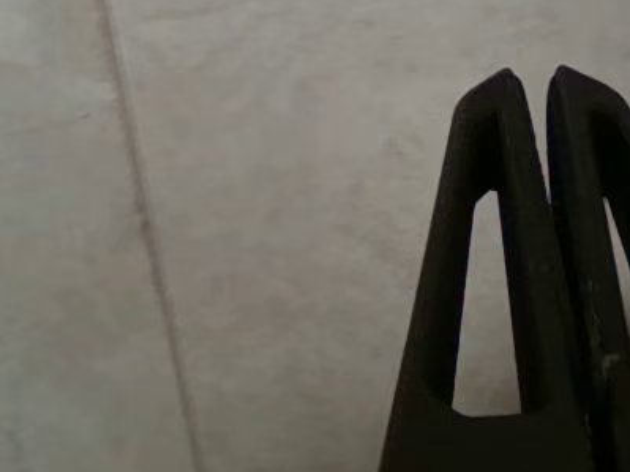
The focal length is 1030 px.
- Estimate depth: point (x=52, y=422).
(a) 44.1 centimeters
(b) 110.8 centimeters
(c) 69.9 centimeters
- (a) 44.1 centimeters
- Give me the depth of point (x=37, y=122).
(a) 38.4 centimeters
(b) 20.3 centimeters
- (a) 38.4 centimeters
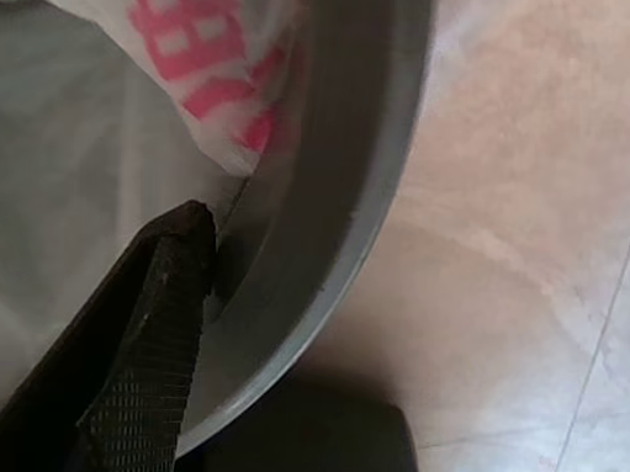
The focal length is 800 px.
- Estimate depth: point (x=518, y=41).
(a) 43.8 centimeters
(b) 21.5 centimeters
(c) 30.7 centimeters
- (a) 43.8 centimeters
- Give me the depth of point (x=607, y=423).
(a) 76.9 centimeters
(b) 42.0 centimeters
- (a) 76.9 centimeters
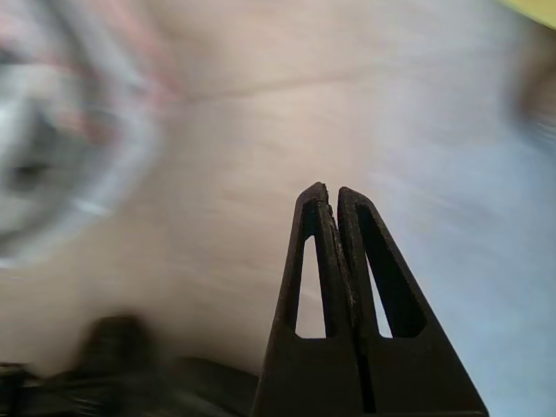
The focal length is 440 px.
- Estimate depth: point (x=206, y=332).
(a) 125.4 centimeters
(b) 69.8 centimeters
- (b) 69.8 centimeters
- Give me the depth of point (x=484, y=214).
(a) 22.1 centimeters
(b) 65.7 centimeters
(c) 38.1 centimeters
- (b) 65.7 centimeters
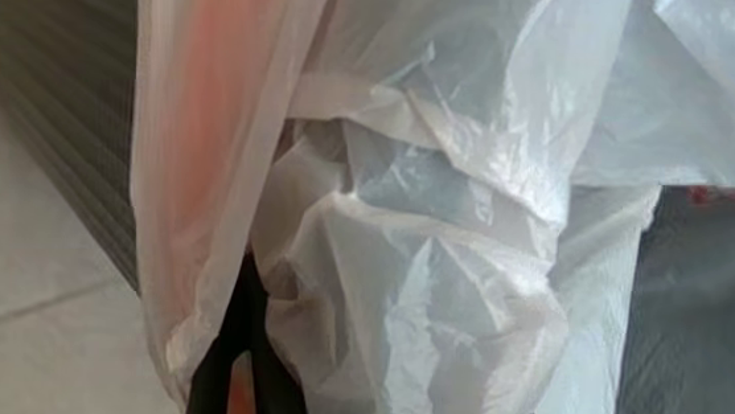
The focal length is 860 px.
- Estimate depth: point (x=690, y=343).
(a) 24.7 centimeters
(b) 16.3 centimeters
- (a) 24.7 centimeters
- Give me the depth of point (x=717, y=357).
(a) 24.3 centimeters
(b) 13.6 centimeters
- (a) 24.3 centimeters
